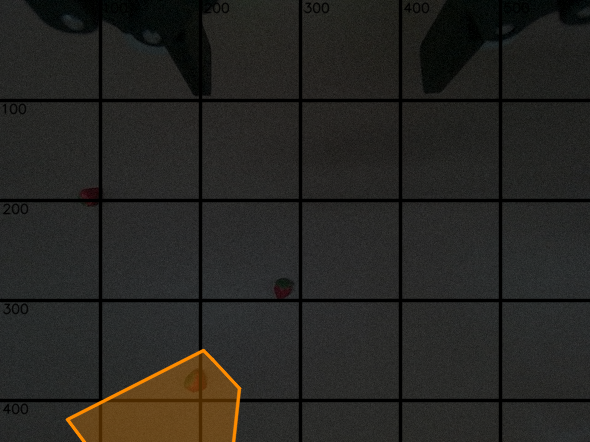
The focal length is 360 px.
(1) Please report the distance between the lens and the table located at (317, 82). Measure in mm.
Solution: 666 millimetres.
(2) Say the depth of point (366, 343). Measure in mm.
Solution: 612 millimetres.
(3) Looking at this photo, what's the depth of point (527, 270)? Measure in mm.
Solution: 632 millimetres.
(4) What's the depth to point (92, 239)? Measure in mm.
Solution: 630 millimetres.
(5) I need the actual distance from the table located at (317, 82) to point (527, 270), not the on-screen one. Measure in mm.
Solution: 511 millimetres.
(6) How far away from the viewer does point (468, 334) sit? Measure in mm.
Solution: 616 millimetres.
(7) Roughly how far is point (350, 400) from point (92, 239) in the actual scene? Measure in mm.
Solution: 528 millimetres.
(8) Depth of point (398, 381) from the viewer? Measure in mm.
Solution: 604 millimetres.
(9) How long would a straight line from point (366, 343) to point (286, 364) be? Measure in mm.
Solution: 142 millimetres.
